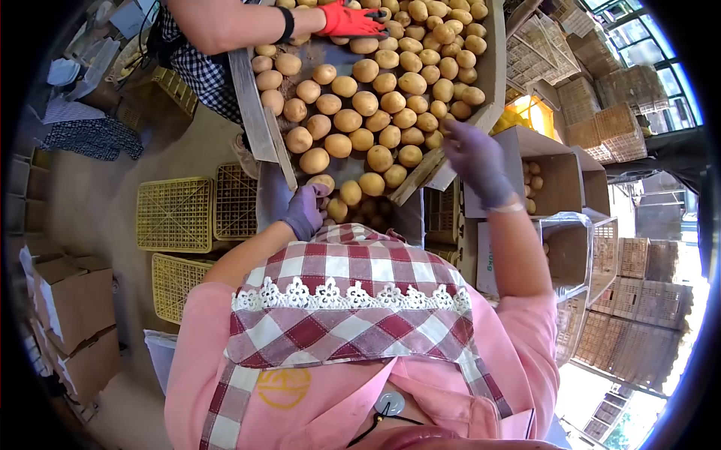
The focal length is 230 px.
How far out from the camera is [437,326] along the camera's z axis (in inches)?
7.42

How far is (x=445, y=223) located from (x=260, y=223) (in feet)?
2.166

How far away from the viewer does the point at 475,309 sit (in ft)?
0.750

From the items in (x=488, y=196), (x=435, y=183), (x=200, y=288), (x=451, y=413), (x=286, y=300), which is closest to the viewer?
(x=451, y=413)

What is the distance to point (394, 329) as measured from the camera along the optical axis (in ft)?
0.564

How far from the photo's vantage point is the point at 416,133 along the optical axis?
468 mm

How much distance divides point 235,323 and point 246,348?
25mm

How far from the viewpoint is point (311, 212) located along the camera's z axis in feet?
1.315

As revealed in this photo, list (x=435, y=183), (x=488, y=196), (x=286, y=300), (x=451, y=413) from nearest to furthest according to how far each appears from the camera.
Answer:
(x=451, y=413) < (x=286, y=300) < (x=488, y=196) < (x=435, y=183)

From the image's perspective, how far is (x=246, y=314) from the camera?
0.176 meters

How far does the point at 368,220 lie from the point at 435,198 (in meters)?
0.308

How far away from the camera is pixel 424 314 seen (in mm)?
197

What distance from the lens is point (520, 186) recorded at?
48.3 cm

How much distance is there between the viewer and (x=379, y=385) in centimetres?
13.5

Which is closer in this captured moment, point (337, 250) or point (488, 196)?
point (337, 250)

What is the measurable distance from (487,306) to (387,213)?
2.139 feet

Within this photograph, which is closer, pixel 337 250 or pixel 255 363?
pixel 255 363

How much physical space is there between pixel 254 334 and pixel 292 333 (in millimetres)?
33

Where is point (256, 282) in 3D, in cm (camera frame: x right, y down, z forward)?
(-10.7, 5.8, 21.4)

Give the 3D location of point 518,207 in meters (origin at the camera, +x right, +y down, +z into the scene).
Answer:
(0.226, -0.026, 0.280)

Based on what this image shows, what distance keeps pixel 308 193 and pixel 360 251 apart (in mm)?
192

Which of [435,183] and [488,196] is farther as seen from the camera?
[435,183]

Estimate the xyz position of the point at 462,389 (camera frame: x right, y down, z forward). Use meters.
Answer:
(0.083, 0.135, 0.142)
